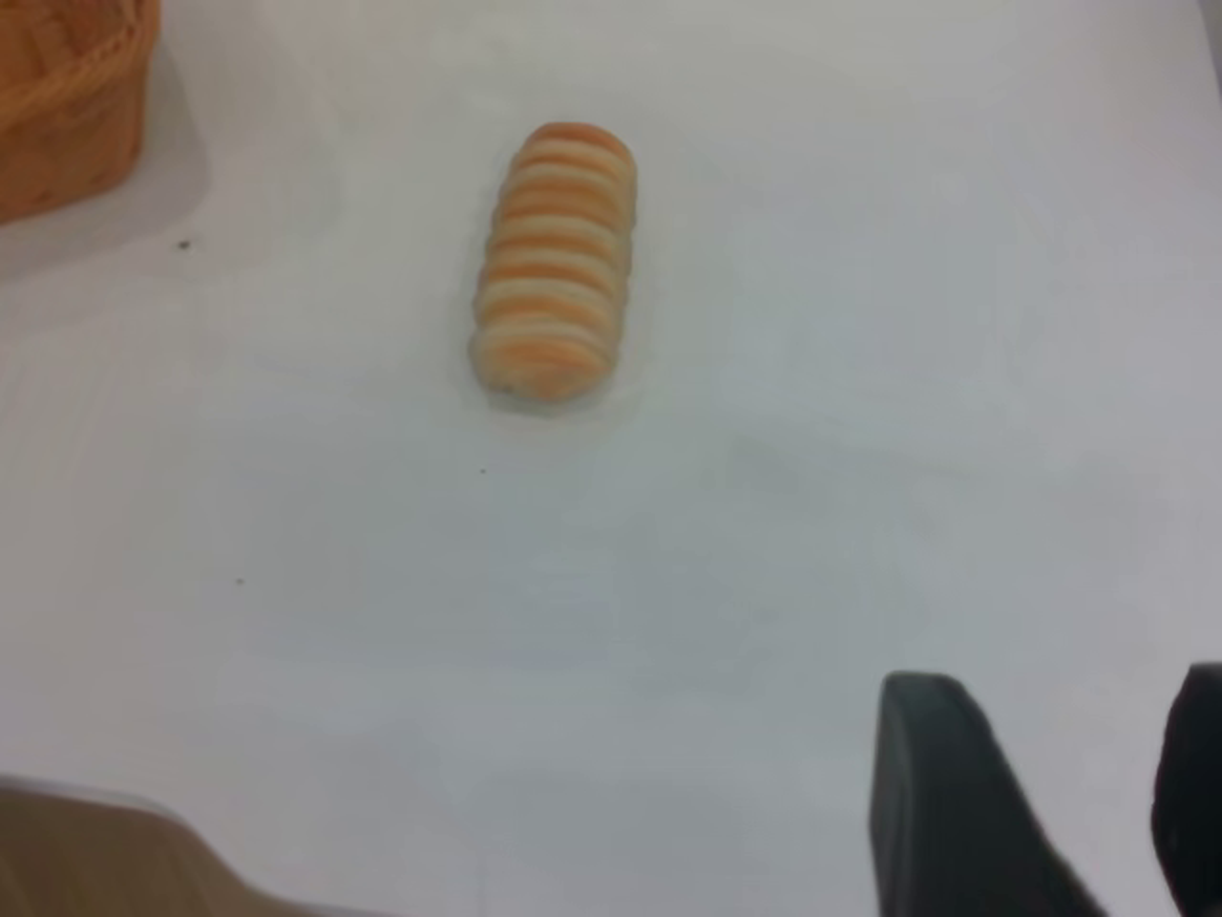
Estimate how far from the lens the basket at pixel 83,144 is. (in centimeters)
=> Looks like 49.4 cm.
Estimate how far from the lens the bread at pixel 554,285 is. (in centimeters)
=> Looks like 48.5 cm.
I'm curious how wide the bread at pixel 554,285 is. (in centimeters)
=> I'd put it at 6.1 cm.
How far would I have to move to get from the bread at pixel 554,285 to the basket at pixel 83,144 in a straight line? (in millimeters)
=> About 208 mm apart.
